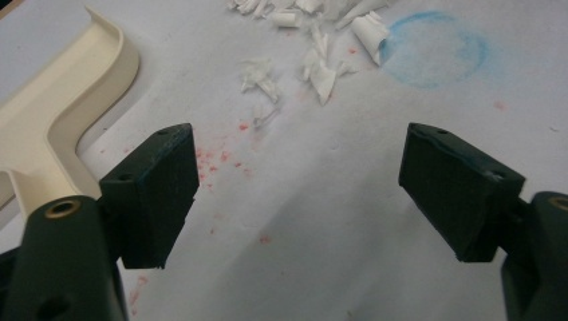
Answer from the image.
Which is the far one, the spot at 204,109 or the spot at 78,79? the spot at 78,79
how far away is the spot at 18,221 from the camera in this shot 6.3 inches
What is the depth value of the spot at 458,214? 3.0 inches
